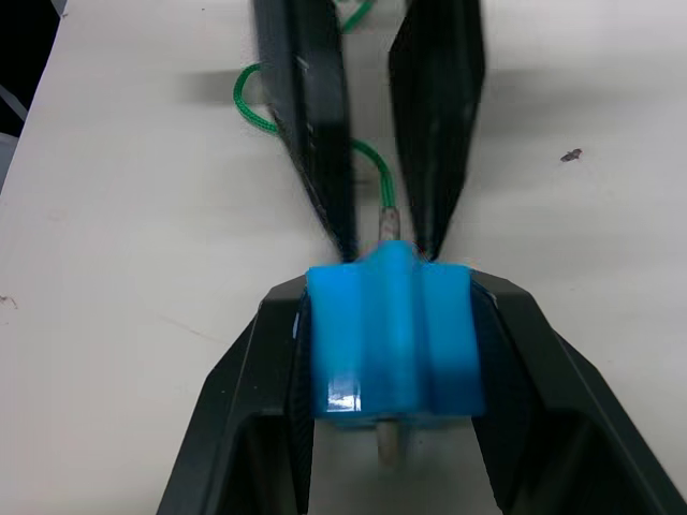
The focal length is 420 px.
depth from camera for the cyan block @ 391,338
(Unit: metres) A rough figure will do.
~0.07 m
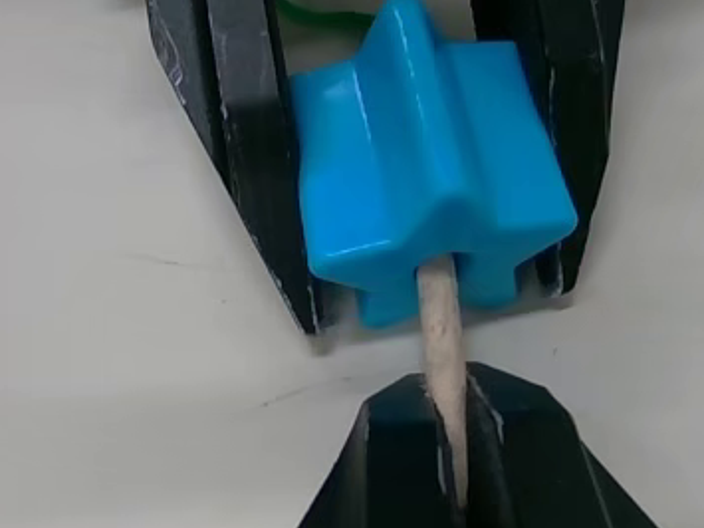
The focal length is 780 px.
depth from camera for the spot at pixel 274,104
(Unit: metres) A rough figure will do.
~0.10 m
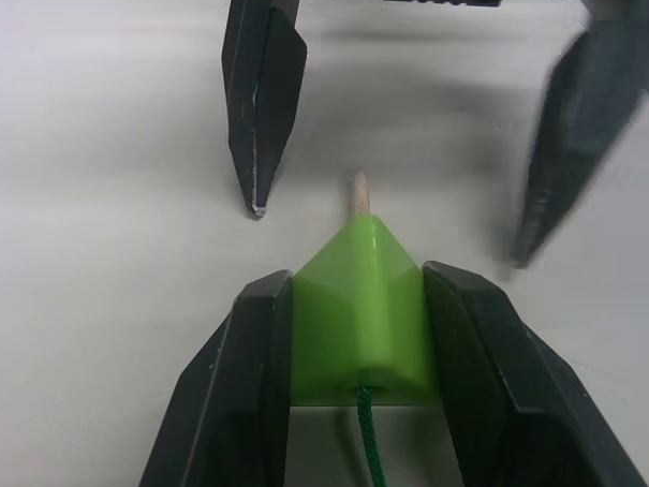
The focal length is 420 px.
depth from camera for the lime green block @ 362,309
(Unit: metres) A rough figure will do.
~0.08 m
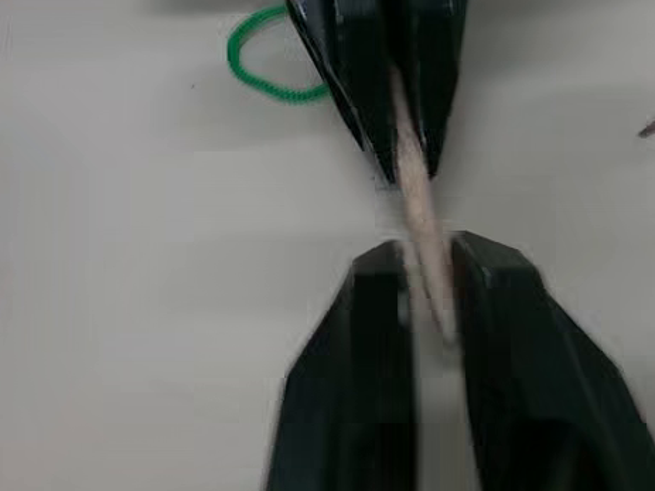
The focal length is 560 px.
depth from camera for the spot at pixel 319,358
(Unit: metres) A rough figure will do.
~0.07 m
